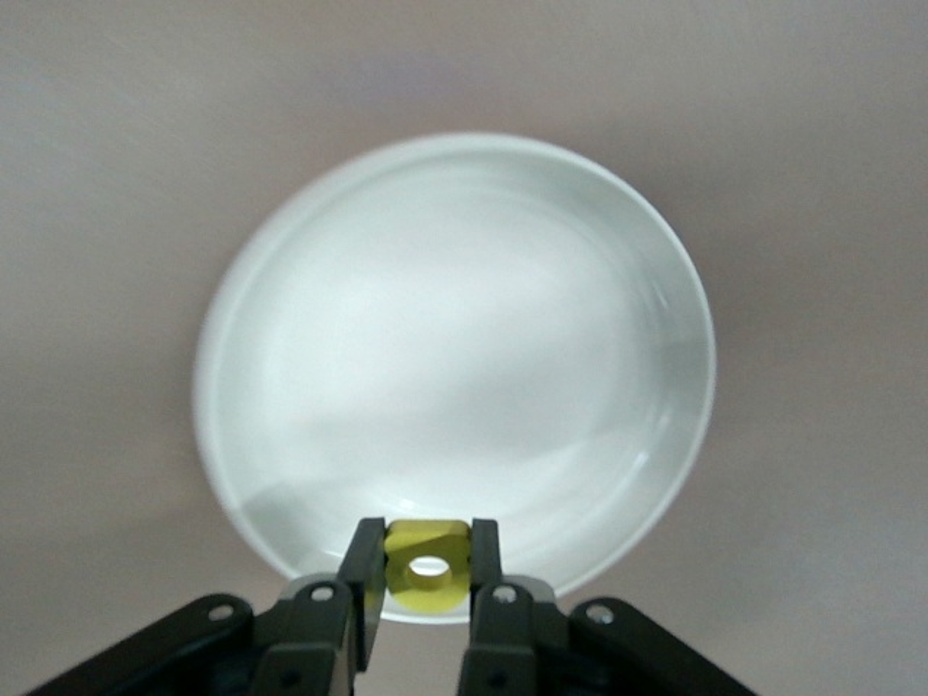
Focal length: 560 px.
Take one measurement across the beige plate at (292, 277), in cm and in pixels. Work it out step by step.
Real size ≈ 20.5 cm
Edges: (199, 343), (715, 377)
Apparent size = sqrt((715 - 199)^2 + (377 - 343)^2) = 517 px
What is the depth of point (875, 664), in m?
0.344
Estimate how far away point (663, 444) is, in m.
0.246
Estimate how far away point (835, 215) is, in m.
0.245
